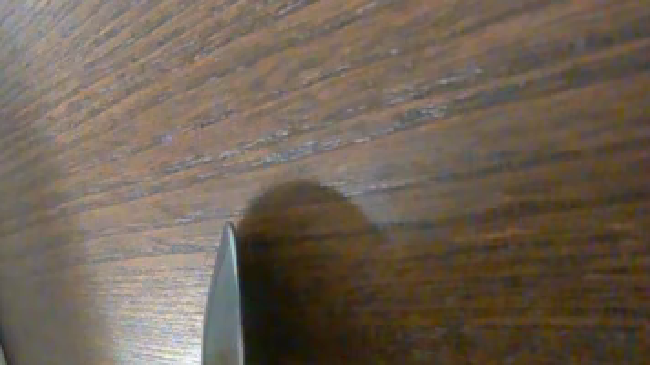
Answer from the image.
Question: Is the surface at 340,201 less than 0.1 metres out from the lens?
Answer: Yes.

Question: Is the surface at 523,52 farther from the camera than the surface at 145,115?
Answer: No.

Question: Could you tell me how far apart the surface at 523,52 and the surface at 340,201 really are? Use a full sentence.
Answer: The surface at 523,52 and the surface at 340,201 are 0.031 metres apart.

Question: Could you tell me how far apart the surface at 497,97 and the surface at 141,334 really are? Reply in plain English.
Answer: Straight-line distance, the surface at 497,97 to the surface at 141,334: 0.097 metres.

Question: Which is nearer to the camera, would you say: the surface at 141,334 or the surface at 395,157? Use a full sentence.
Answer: Depth-wise, of the surface at 141,334 and the surface at 395,157, the nearer is the surface at 395,157.

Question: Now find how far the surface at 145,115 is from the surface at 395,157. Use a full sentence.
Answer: The distance from the surface at 395,157 to the surface at 145,115 is 0.054 metres.

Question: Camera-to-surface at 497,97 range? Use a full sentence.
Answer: The estimated depth of the surface at 497,97 from the camera is 0.068 metres.

